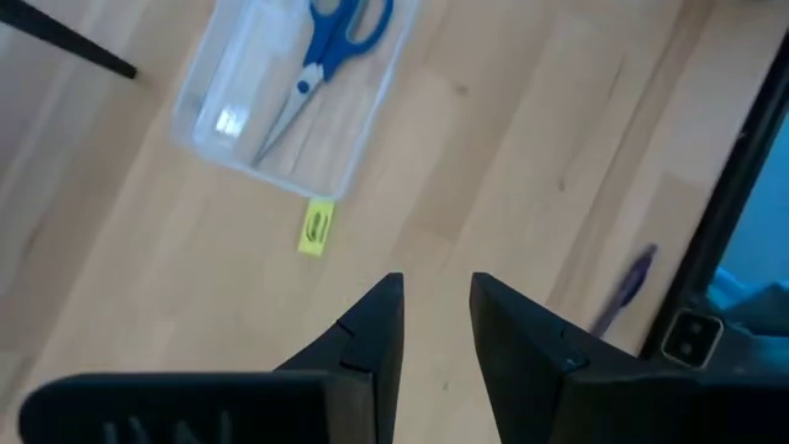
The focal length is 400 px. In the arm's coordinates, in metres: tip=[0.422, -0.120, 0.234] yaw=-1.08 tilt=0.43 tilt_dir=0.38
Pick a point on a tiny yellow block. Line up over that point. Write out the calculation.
Tiny yellow block: at (316, 227)
Going straight down, the gripper lands at: (397, 268)
Offset right in the image: about -0.070 m
Offset up in the image: about 0.035 m
Image right, in the arm's axes = (cos(yaw), sin(yaw)) = (cos(-1.08), sin(-1.08)) = (0.471, -0.882)
Image up, in the arm's axes = (-sin(yaw), cos(yaw)) = (0.882, 0.471)
Move = offset right * image right + offset up * image up = -0.070 * (0.471, -0.882) + 0.035 * (0.882, 0.471) = (-0.002, 0.078) m
Target = tip + move = (0.422, -0.120) + (-0.002, 0.078) = (0.420, -0.042) m
Distance to move = sqrt((-0.002)^2 + 0.078^2) = 0.078 m
Already lined up (within 0.02 m)? 0.078 >= 0.02, so no
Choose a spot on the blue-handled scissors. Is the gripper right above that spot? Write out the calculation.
Blue-handled scissors: at (333, 48)
Going straight down, the gripper lands at: (397, 268)
Offset right in the image: about -0.056 m
Offset up in the image: about 0.189 m
Image right, in the arm's axes = (cos(yaw), sin(yaw)) = (cos(-1.08), sin(-1.08)) = (0.471, -0.882)
Image up, in the arm's axes = (-sin(yaw), cos(yaw)) = (0.882, 0.471)
Move = offset right * image right + offset up * image up = -0.056 * (0.471, -0.882) + 0.189 * (0.882, 0.471) = (0.140, 0.138) m
Target = tip + move = (0.422, -0.120) + (0.140, 0.138) = (0.562, 0.018) m
Distance to move = sqrt(0.140^2 + 0.138^2) = 0.197 m
Lined up (within 0.02 m)? 0.197 >= 0.02, so no
